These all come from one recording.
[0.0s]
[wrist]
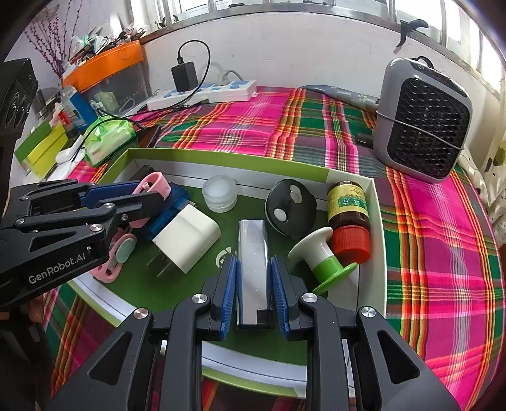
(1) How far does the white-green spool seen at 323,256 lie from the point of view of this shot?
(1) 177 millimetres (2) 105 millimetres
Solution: 2
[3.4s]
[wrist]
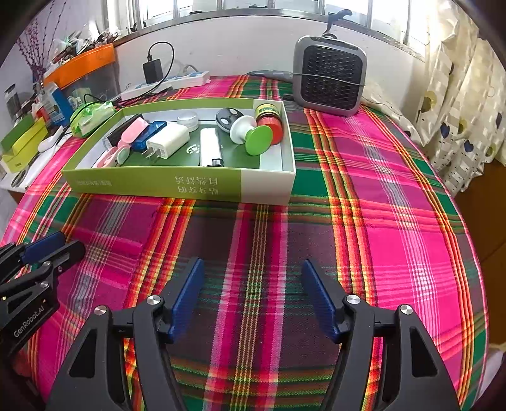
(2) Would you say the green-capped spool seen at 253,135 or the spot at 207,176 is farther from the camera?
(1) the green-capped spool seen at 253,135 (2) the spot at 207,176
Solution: 1
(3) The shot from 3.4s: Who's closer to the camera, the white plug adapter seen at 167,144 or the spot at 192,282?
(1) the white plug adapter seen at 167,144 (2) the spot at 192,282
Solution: 2
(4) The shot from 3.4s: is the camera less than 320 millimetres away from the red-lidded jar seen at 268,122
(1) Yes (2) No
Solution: 1
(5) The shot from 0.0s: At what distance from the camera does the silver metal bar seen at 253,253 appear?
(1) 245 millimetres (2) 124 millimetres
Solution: 2
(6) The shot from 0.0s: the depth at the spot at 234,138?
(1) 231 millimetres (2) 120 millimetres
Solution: 1
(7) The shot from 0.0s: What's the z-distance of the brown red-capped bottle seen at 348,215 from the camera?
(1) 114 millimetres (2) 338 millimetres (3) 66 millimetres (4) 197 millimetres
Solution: 1
